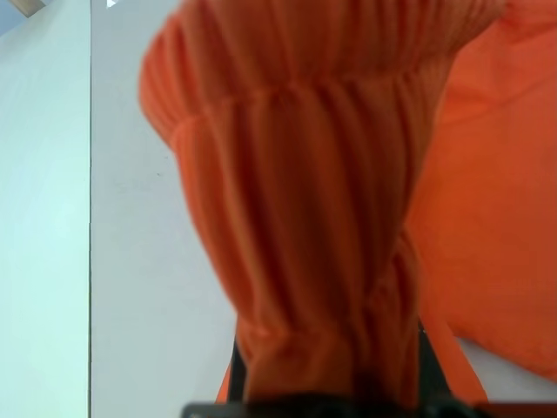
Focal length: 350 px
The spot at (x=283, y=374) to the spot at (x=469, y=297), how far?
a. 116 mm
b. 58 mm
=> a
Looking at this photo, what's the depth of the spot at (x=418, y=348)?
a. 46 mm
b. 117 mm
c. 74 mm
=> c
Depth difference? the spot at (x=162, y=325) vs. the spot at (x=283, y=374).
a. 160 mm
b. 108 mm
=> a
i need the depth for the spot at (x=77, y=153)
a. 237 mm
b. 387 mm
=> b
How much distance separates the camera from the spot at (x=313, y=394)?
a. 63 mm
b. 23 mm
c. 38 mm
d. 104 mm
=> a
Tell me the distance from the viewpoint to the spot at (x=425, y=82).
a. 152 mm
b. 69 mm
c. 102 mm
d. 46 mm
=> b
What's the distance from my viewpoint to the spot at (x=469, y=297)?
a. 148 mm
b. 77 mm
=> a
